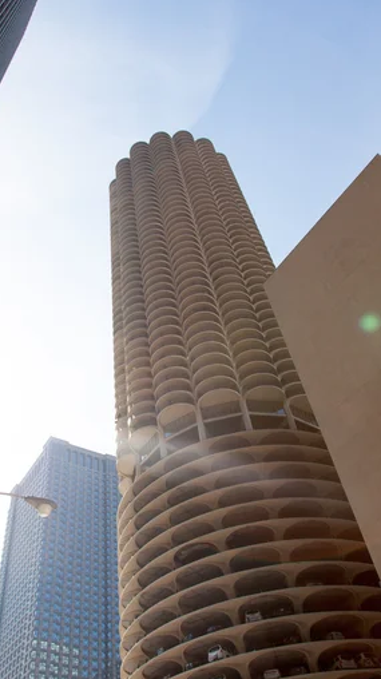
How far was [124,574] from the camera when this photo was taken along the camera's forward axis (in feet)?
186

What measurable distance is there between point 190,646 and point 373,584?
15565 mm

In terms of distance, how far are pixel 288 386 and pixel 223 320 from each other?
13612mm

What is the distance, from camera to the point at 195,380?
63532 millimetres

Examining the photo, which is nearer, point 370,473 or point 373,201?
point 370,473

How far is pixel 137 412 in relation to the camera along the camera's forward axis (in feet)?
217

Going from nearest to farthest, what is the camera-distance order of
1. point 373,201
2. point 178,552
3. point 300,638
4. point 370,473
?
1. point 370,473
2. point 373,201
3. point 300,638
4. point 178,552

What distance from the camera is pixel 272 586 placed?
47.3 meters

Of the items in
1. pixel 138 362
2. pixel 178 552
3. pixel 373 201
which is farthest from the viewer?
pixel 138 362

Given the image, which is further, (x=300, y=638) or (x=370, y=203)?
(x=300, y=638)

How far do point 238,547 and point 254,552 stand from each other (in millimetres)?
3475

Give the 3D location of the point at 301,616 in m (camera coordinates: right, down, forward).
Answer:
(7.63, 19.09, 40.65)

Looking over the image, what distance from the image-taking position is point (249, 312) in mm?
71728

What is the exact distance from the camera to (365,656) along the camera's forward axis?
39.2m

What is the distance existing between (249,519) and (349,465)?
29240 mm

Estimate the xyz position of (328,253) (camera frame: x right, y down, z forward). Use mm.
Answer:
(6809, -4255, 29923)

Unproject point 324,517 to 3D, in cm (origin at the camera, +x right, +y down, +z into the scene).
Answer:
(1050, 1402, 4669)

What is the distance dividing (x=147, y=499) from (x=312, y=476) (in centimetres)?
1568

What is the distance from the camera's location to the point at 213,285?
3049 inches

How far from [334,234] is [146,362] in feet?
145

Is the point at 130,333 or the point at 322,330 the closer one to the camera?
the point at 322,330

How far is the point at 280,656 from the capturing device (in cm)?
4091

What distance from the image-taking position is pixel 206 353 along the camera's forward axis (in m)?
64.5
